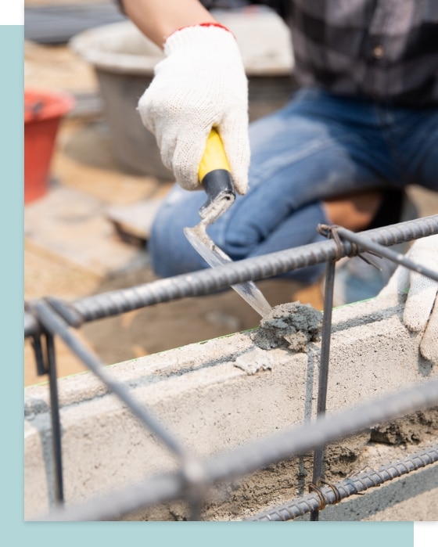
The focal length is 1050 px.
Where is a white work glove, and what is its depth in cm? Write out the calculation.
Position in the image: (199, 102)
Opposite edges: (196, 26), (199, 187)
Span in the image = sqrt((199 - 196)^2 + (187 - 26)^2) = 161 px
Real span: about 16.3 cm
Depth = focal length * real span / span in the image = 1050 * 16.3 / 161 = 106.3 cm
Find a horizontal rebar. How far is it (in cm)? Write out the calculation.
Position in the image: (107, 379)
Opposite edges: (35, 305), (187, 460)
Span in the image = sqrt((187 - 35)^2 + (460 - 305)^2) = 217 px
Real span: about 15.2 cm
Depth = focal length * real span / span in the image = 1050 * 15.2 / 217 = 73.5 cm
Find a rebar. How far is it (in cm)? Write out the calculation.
Position in the image: (324, 371)
Opposite edges: (313, 519), (332, 260)
Span in the image = sqrt((332 - 313)^2 + (519 - 260)^2) = 260 px
Real span: about 22.5 cm
Depth = focal length * real span / span in the image = 1050 * 22.5 / 260 = 90.9 cm
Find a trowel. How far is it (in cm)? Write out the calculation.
Position in the image: (215, 210)
Opposite edges: (210, 131), (262, 316)
Span in the image = sqrt((262 - 210)^2 + (316 - 131)^2) = 192 px
Real span: about 18.4 cm
Depth = focal length * real span / span in the image = 1050 * 18.4 / 192 = 100.6 cm
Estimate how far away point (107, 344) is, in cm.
152.8
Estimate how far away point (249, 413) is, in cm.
91.9
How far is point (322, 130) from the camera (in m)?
1.372
